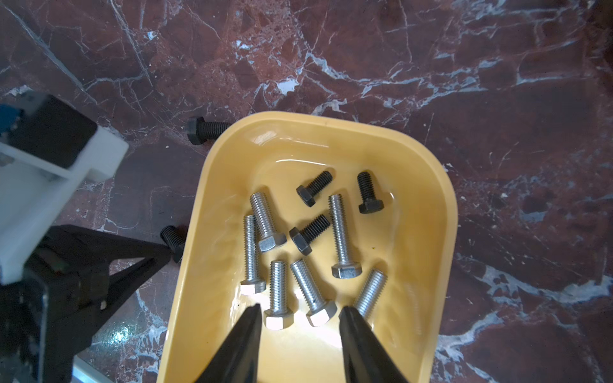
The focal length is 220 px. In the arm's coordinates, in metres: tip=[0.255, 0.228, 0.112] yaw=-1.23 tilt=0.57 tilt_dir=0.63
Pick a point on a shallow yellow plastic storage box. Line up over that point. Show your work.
Shallow yellow plastic storage box: at (434, 233)
Spot straight below the gripper: (320, 261)
Gap right in the image ≈ 0.075 m
Gap up in the image ≈ 0.031 m
Image right, in the arm's axes = (cos(yaw), sin(yaw)) = (cos(-1.23), sin(-1.23)) = (0.334, -0.942)
Image up, in the arm's axes = (-sin(yaw), cos(yaw)) = (0.942, 0.334)
Move = gap right × image right + gap up × image up = 0.075 × (0.334, -0.942) + 0.031 × (0.942, 0.334) = (0.054, -0.060) m
Target = tip + move = (0.255, 0.228) + (0.054, -0.060) = (0.309, 0.168) m
Distance to move = √(0.054² + (-0.060)²) = 0.081 m
Lined up already (within 0.02 m)? 0.081 ≥ 0.02, so no
